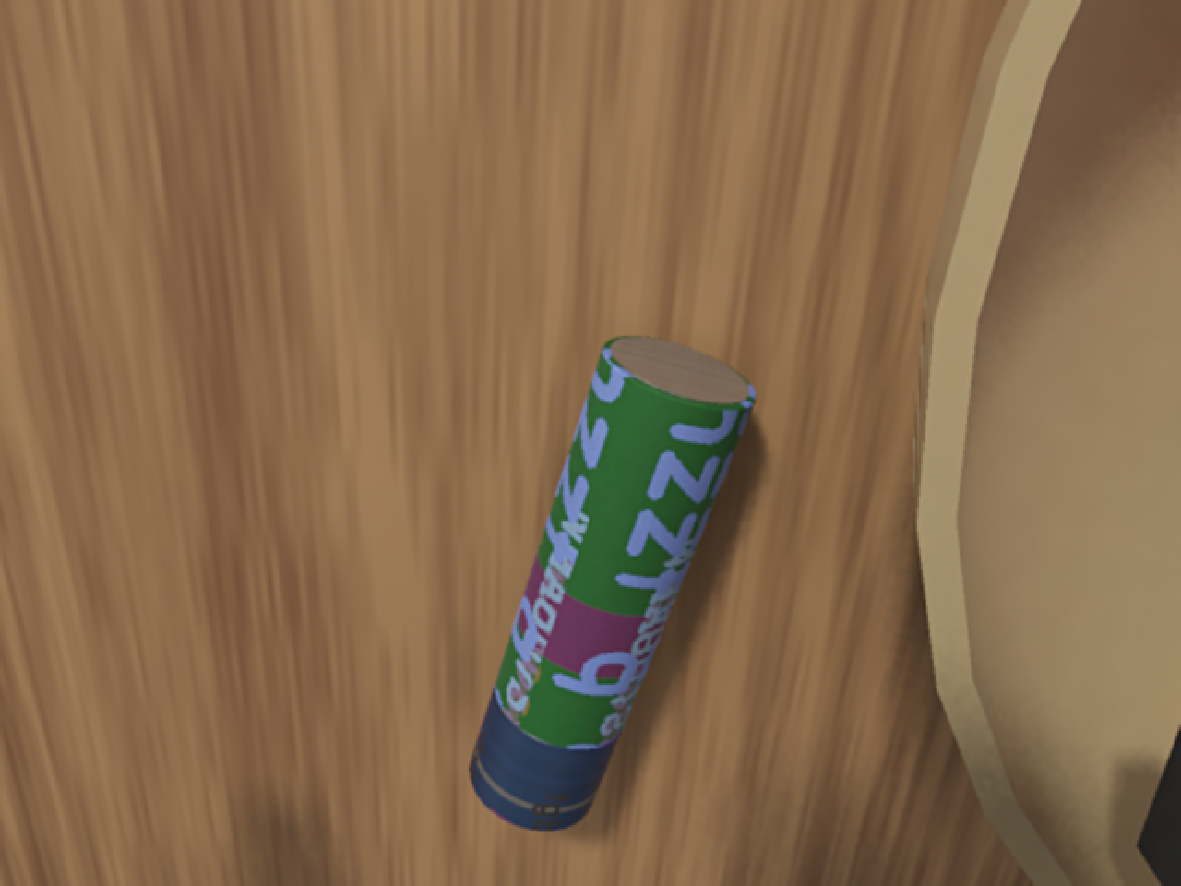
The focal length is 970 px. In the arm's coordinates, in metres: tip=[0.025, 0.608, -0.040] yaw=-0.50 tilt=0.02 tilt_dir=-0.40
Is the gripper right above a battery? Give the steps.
Battery: pixel (606, 574)
Where the gripper would land: (565, 600)
Error right in the image ≈ 0.005 m
Error up in the image ≈ 0.004 m
Image right, in the arm's axes = (cos(yaw), sin(yaw)) = (cos(-0.50), sin(-0.50)) = (0.878, -0.479)
Image up, in the arm's axes = (-sin(yaw), cos(yaw)) = (0.479, 0.878)
Move = error right * image right + error up * image up = 0.005 * (0.878, -0.479) + 0.004 * (0.479, 0.878) = (0.006, 0.001) m
Goal = tip + move = (0.025, 0.608) + (0.006, 0.001) = (0.031, 0.609) m
Length of the move = sqrt(0.006^2 + 0.001^2) = 0.006 m
Lined up (within 0.02 m)? 0.006 < 0.02, so yes
